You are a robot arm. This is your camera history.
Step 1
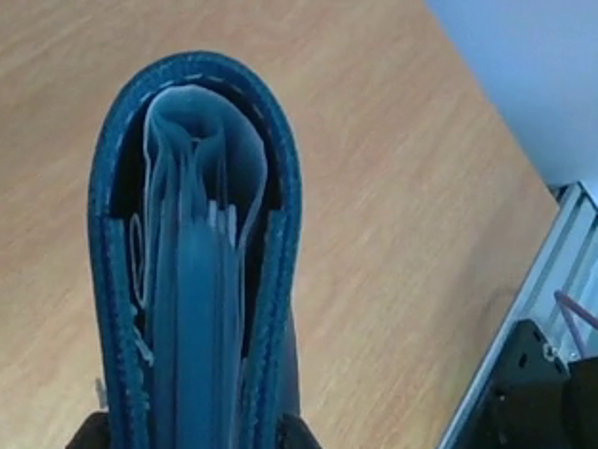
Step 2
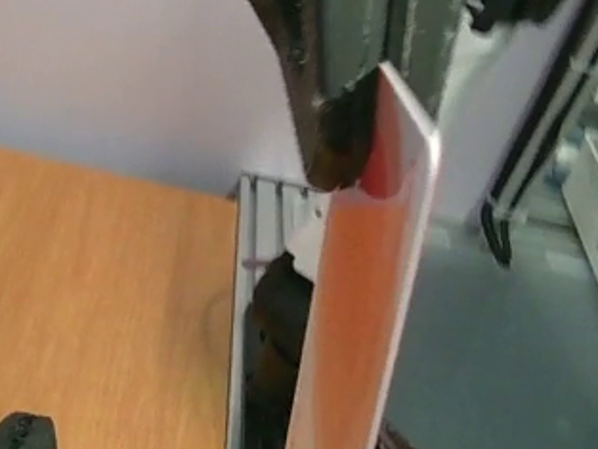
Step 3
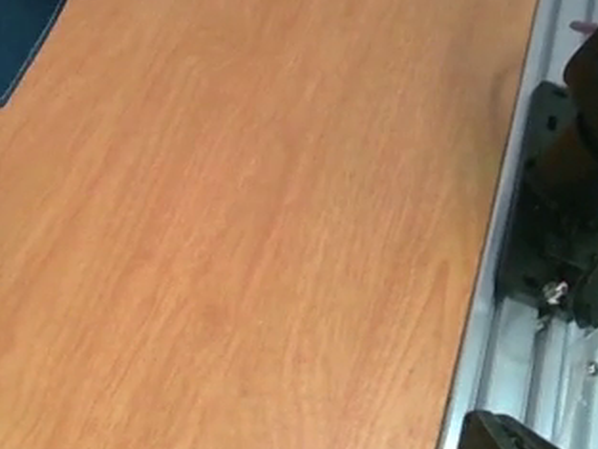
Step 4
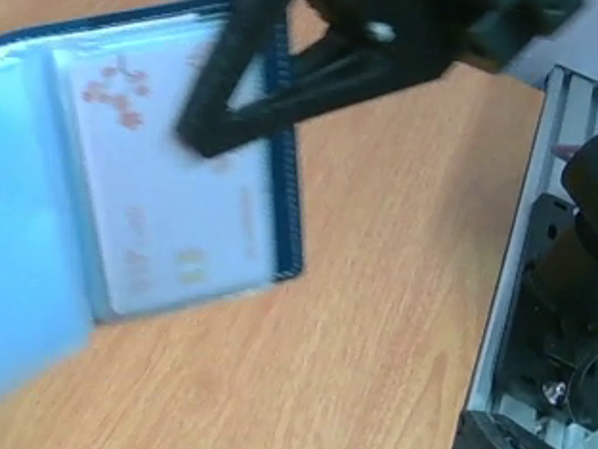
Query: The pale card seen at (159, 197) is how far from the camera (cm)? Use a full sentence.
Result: The distance between the lens and the pale card seen at (159, 197) is 22.8 cm.
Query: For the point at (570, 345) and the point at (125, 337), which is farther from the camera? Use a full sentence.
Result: As for the point at (570, 345) and the point at (125, 337), the farther away is the point at (570, 345).
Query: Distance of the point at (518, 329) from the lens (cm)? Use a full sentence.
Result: Relative to the camera, the point at (518, 329) sits at a depth of 51.9 cm.
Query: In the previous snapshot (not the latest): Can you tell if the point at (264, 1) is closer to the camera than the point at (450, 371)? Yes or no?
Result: No.
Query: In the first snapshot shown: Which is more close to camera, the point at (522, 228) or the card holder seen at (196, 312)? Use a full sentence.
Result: Of the two, the point at (522, 228) and the card holder seen at (196, 312), the one nearest the camera is the card holder seen at (196, 312).
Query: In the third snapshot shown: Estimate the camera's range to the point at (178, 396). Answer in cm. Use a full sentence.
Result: In camera coordinates, the point at (178, 396) has a depth of 40.2 cm.
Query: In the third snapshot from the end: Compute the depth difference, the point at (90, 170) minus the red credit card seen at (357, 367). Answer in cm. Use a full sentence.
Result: The depth gap between the red credit card seen at (357, 367) and the farther point at (90, 170) is 69.2 cm.
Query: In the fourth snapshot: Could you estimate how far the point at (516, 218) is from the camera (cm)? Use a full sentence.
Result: The camera is separated from the point at (516, 218) by 60.6 cm.
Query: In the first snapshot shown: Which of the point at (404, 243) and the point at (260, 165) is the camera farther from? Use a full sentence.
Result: Of the point at (404, 243) and the point at (260, 165), the more distant from the viewpoint is the point at (404, 243).
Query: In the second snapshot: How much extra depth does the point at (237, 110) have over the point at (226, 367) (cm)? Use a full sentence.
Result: The point at (237, 110) is more remote from the camera than the point at (226, 367) by 16.9 cm.
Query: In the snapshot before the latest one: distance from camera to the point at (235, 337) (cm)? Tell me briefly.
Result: The point at (235, 337) is at a depth of 43.0 cm.
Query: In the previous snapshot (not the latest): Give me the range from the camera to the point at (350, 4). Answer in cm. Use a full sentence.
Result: From the lens, the point at (350, 4) is about 60.7 cm away.
